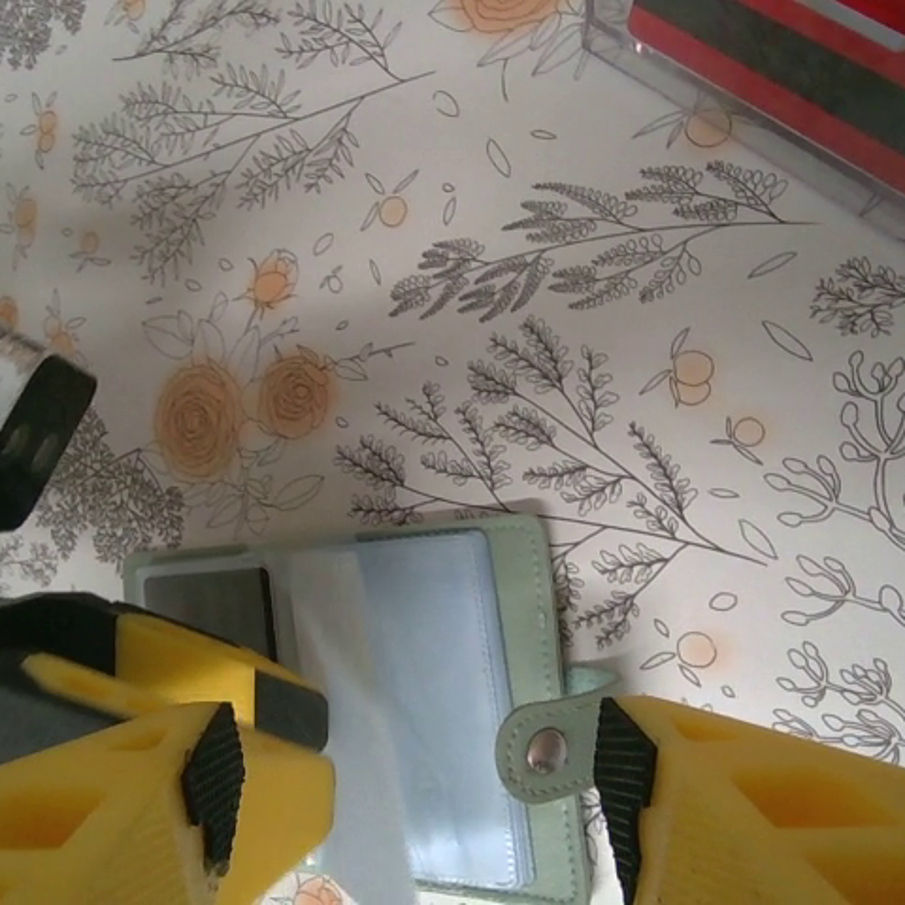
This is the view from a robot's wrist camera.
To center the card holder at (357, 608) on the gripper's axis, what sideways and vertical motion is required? left by 16 mm and down by 62 mm
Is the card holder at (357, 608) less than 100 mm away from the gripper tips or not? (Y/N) N
